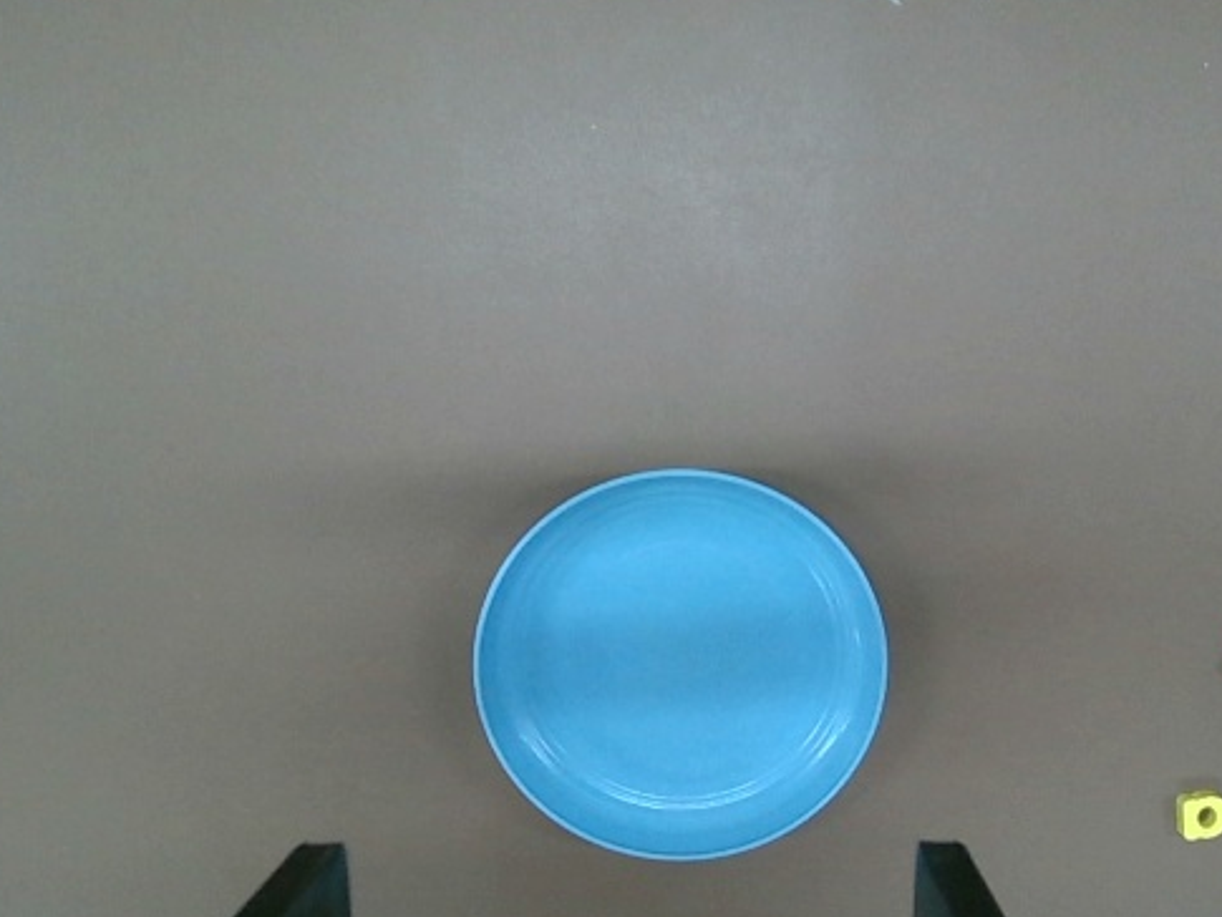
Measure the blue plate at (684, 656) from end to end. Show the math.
Real span ≈ 19.7 cm
Opposite edges: (474, 663), (885, 663)
Span in pixels = 885 − 474 = 411 px
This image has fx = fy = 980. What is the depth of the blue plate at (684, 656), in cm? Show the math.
Depth = focal length × real span / span in pixels = 980 × 19.7 / 411 = 47.0 cm
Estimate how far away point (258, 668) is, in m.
0.485
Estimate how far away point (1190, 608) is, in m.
0.492
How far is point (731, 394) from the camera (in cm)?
46.6
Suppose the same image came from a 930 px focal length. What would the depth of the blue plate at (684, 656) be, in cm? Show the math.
Depth = focal length × real span / span in pixels = 930 × 19.7 / 411 = 44.6 cm
